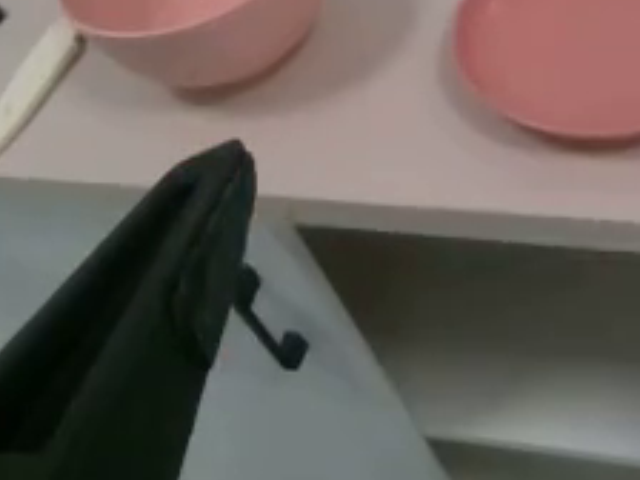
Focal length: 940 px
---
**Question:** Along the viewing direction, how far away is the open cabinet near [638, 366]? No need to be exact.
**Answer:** 0.73 m

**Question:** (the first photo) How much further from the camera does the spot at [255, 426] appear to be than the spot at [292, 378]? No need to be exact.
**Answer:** 0.14 m

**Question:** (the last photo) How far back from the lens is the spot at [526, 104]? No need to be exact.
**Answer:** 0.46 m

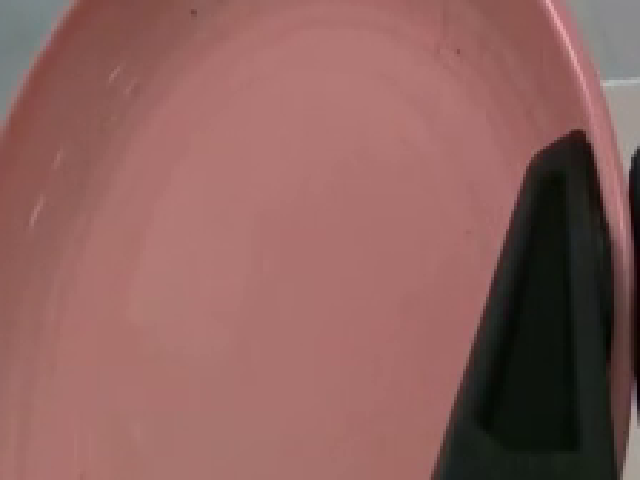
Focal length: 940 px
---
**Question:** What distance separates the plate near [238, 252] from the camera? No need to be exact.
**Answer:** 0.18 m

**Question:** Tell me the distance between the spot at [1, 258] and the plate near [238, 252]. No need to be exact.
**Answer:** 0.05 m

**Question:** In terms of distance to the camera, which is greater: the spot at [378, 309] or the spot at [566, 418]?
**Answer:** the spot at [378, 309]

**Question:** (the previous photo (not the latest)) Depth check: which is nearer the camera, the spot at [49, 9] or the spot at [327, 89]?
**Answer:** the spot at [327, 89]

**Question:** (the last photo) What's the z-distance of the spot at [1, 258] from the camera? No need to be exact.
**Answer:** 0.20 m

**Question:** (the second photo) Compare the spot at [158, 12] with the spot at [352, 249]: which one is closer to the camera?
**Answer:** the spot at [352, 249]

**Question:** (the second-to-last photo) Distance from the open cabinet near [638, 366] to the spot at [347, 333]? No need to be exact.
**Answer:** 0.27 m

